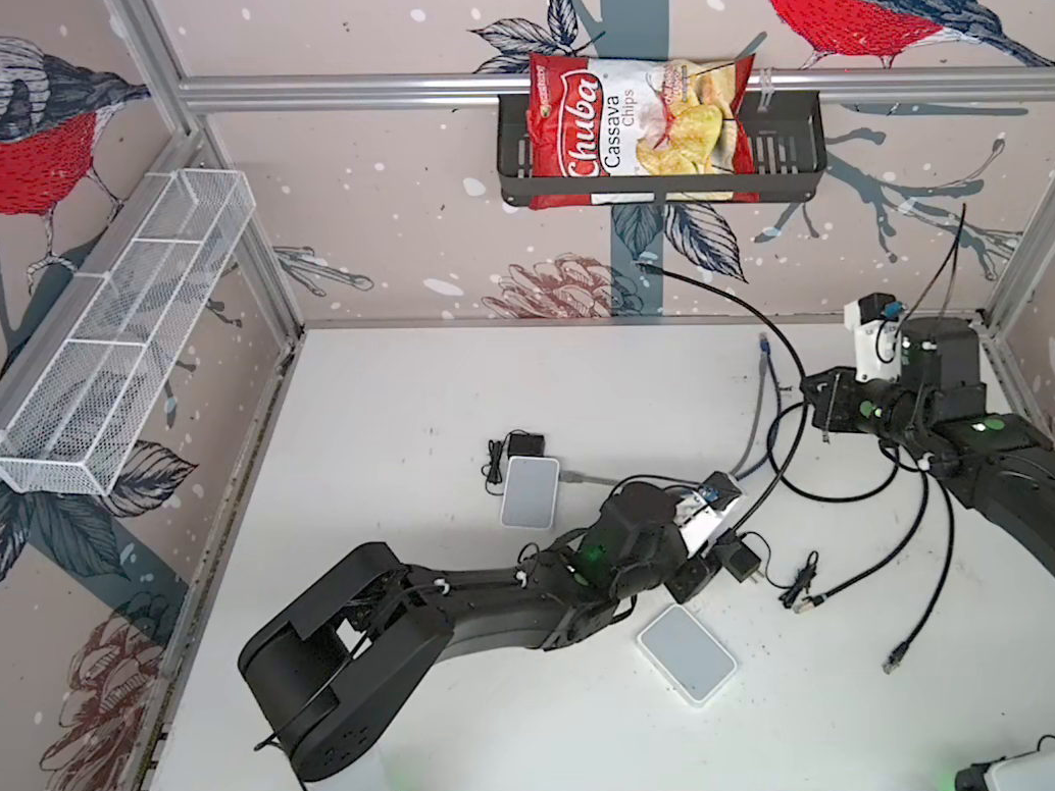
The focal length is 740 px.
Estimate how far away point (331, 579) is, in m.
0.50
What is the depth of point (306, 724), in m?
0.45
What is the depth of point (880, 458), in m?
0.77
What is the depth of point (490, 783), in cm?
80.4
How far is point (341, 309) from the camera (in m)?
1.28
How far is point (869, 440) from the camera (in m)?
1.09
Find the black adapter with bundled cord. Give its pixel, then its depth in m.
(517, 443), 1.051 m
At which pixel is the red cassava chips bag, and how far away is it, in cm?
(589, 115), 90.7 cm
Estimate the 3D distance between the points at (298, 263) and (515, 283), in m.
0.35
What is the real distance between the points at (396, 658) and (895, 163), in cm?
97.6
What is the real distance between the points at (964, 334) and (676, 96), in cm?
44.5
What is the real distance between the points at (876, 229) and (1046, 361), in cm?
33.8
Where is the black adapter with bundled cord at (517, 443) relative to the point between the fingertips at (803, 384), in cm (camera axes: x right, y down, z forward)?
-35.6, 8.4, 18.3
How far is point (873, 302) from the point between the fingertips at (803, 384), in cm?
14.0
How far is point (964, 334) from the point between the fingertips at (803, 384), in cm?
23.9
